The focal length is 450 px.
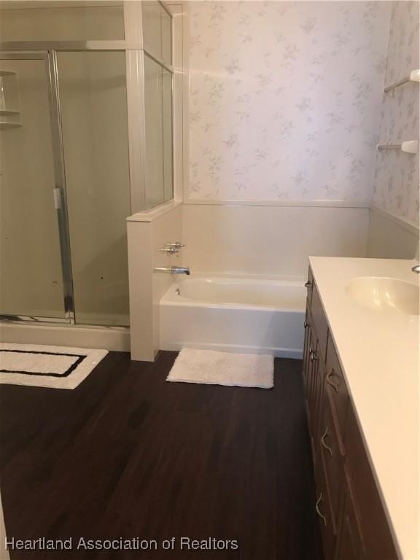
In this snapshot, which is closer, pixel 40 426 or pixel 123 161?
pixel 40 426

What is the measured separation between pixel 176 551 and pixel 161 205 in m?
2.29

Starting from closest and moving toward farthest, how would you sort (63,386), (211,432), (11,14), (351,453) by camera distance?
(351,453) → (211,432) → (63,386) → (11,14)

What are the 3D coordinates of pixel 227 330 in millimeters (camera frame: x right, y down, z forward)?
(114, 338, 2996)

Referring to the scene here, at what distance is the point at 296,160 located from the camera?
11.2 feet

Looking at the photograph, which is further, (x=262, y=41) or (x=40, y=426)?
(x=262, y=41)

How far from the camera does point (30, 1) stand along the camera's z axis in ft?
10.4

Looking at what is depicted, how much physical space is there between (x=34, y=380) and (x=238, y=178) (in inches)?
81.6

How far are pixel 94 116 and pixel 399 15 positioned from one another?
2.19m

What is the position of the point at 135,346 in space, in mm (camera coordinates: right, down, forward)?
(-486, 434, 2916)

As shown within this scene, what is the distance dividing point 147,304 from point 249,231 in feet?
3.91

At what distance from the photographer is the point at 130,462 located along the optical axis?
77.6 inches

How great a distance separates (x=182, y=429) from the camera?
2203 mm

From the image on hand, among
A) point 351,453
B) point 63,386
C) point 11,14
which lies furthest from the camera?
point 11,14

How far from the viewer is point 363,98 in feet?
10.6

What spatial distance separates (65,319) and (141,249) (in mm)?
935

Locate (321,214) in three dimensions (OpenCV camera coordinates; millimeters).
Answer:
(868, -515, 3500)

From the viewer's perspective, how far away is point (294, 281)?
141 inches

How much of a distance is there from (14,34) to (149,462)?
3.02 m

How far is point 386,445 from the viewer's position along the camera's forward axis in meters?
0.84

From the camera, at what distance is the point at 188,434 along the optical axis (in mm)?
2164

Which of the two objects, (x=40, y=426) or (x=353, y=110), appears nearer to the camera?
(x=40, y=426)

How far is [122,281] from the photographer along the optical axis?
11.1ft
